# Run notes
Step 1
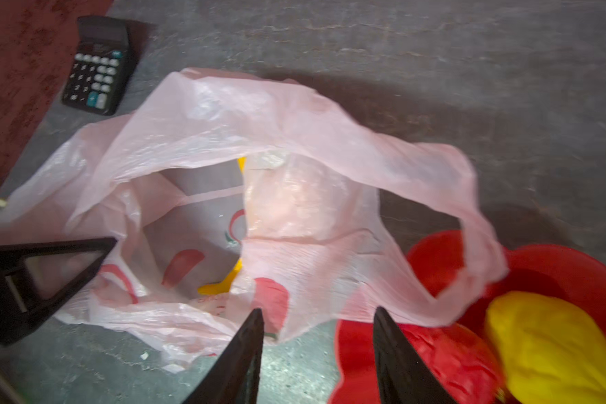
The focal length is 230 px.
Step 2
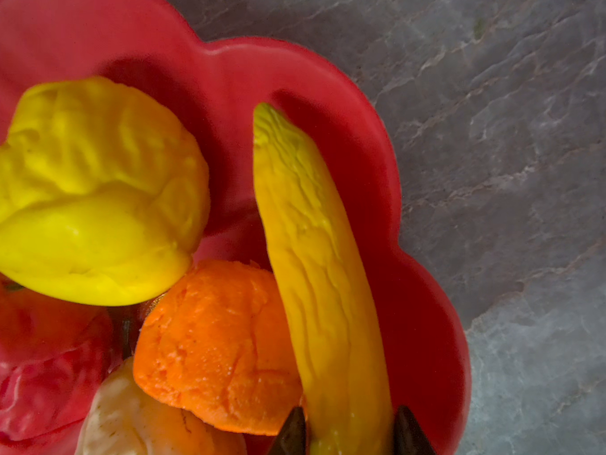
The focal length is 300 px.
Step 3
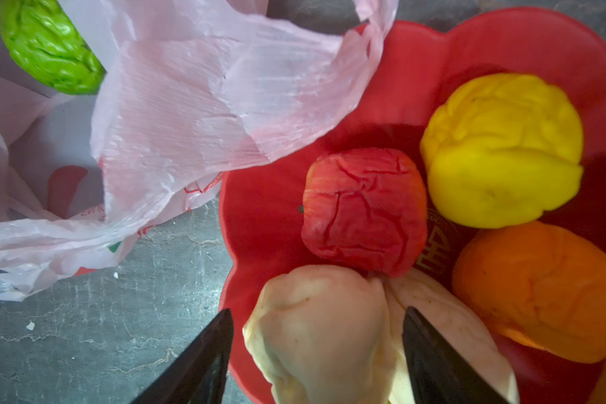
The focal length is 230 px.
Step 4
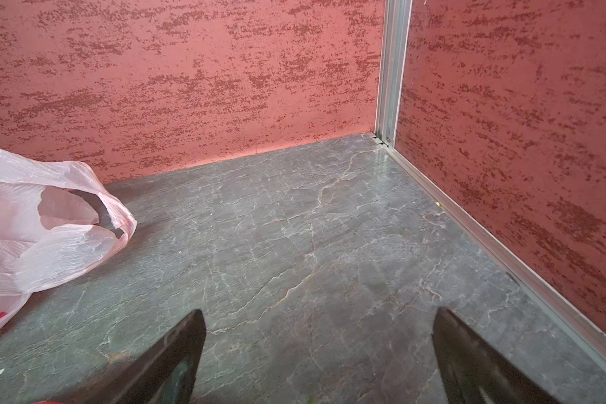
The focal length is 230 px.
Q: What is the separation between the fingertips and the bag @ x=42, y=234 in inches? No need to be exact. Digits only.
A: 12
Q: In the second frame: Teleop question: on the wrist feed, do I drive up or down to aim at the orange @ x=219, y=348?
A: up
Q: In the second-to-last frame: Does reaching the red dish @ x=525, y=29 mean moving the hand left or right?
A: right
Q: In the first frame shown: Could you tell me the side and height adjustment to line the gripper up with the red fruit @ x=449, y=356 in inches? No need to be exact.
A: right: 4, down: 3
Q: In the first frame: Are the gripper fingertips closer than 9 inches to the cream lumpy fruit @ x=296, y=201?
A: yes
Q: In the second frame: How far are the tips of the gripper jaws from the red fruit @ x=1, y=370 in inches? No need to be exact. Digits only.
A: 4
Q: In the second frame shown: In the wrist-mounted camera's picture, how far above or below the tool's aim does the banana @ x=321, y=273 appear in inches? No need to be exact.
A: up: 2
